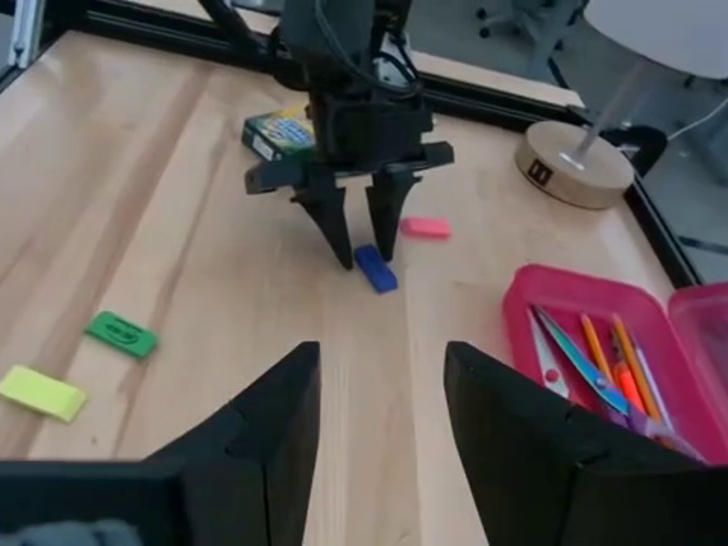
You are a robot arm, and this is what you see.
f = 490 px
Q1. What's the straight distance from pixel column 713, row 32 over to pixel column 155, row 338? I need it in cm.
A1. approximately 54.1 cm

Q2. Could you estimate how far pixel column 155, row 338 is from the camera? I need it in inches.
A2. approximately 13.0 in

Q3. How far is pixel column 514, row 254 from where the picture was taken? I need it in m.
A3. approximately 0.506 m

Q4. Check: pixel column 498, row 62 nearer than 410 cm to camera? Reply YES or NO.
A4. YES

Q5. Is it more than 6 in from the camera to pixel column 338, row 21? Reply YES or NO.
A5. YES

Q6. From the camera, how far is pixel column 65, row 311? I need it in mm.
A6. approximately 332 mm

